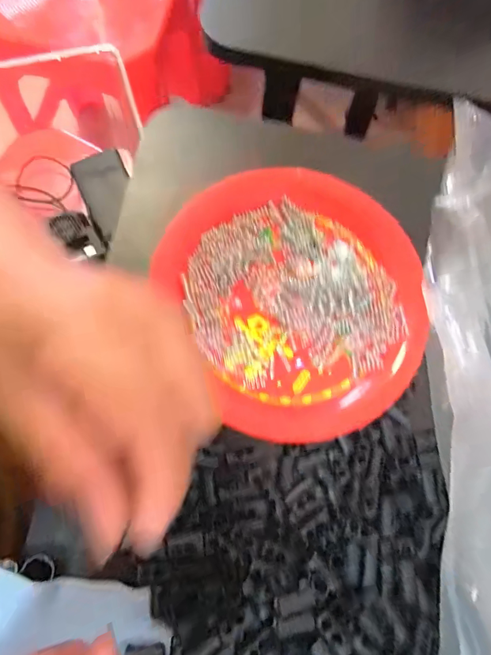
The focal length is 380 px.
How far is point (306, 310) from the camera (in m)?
0.226
